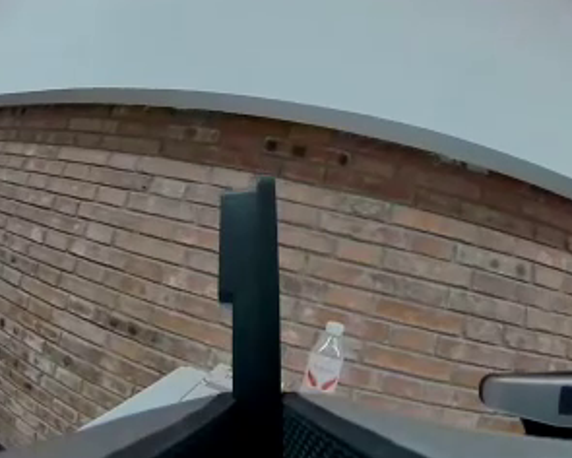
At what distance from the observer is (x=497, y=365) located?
0.638 metres

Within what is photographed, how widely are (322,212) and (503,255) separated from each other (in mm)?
495

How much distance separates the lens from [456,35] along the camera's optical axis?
661 millimetres

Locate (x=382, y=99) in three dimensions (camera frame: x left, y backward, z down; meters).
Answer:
(-0.224, -0.640, -0.294)

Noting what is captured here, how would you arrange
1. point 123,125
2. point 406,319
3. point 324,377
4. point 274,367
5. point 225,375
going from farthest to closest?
point 123,125
point 406,319
point 225,375
point 324,377
point 274,367

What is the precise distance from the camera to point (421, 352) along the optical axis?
0.660m

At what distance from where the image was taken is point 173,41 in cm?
71.8

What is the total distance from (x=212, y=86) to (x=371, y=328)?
709 mm

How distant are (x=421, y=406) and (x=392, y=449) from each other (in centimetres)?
75.6

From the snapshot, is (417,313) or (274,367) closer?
(274,367)

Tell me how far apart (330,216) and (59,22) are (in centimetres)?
123.4

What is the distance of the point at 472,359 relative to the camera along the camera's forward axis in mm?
647

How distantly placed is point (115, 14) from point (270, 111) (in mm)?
677

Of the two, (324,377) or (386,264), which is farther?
(386,264)

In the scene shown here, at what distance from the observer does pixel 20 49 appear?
2.644ft

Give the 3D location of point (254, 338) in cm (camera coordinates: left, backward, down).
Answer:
(1.1, -10.0, 3.9)

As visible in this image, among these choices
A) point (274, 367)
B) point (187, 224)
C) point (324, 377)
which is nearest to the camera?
point (274, 367)

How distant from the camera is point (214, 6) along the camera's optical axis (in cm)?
73.3

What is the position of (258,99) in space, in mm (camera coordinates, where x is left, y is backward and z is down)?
(60, -673, -309)

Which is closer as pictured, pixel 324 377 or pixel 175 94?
pixel 324 377

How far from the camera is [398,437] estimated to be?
6.8 cm

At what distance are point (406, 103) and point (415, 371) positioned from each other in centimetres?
63.1

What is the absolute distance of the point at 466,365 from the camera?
0.645 meters
